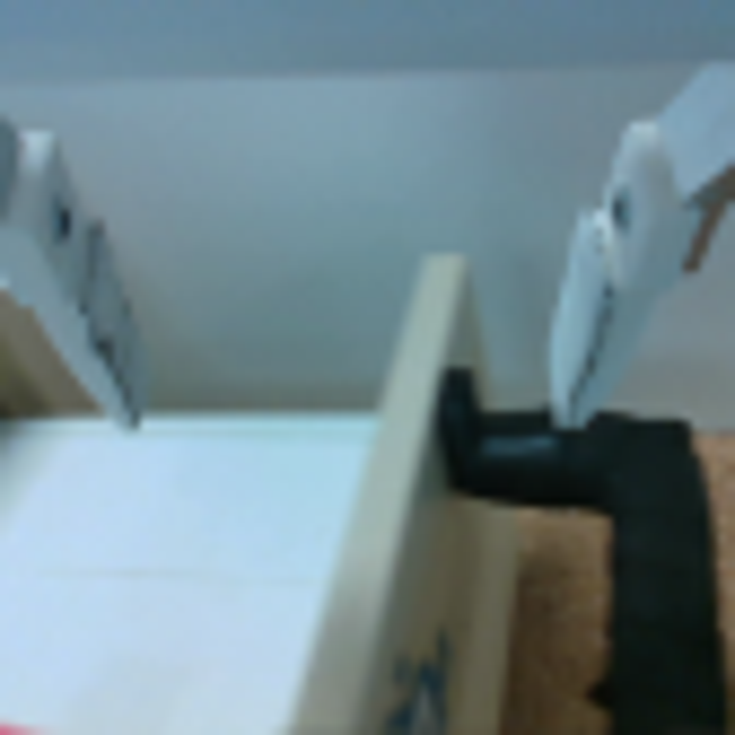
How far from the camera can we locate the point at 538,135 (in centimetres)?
40.7

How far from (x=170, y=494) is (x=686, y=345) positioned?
26.3 centimetres

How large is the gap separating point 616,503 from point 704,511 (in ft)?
0.081

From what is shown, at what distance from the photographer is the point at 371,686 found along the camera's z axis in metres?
0.233

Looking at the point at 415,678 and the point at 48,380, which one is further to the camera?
the point at 48,380

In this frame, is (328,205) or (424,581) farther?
(328,205)

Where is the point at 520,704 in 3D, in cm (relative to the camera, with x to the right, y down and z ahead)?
(6.4, 15.0, 41.2)

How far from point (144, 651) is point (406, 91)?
0.825 feet

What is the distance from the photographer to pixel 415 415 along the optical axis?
282 mm

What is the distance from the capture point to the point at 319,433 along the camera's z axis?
38.2 cm

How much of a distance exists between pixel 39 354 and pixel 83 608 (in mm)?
152

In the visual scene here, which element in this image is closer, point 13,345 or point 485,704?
point 485,704

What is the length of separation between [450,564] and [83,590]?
0.136 metres

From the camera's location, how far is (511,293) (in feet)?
1.508

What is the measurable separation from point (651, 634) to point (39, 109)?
34.7 centimetres

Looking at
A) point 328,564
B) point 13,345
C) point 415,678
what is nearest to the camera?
point 415,678

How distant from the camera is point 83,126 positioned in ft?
1.409

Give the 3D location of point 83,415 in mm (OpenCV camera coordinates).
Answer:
(-149, 24, 470)

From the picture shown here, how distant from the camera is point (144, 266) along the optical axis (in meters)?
0.474

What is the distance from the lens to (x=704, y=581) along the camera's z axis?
10.13 inches

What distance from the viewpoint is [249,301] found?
48.1cm

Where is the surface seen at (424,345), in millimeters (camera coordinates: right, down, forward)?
(16, -8, 307)

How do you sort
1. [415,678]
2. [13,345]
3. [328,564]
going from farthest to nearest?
[13,345] > [328,564] > [415,678]
